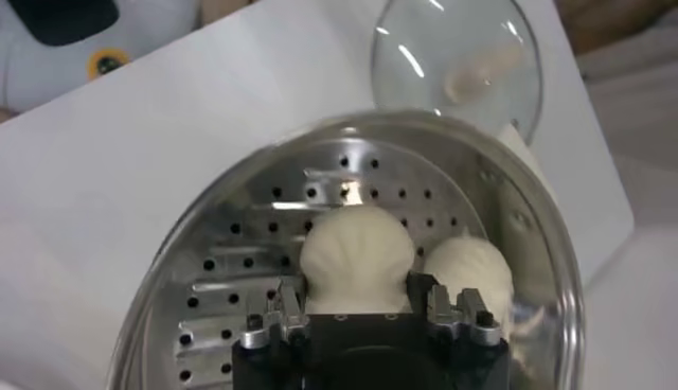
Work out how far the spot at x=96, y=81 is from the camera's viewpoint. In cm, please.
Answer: About 32.9cm.
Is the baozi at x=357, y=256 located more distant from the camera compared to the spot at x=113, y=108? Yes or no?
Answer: No.
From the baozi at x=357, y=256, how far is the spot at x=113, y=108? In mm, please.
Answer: About 281mm apart.
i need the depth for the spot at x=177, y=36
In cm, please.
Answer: I'd estimate 81.7cm.
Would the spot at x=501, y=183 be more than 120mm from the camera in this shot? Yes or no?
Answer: Yes.
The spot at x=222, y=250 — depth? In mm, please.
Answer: 225mm.
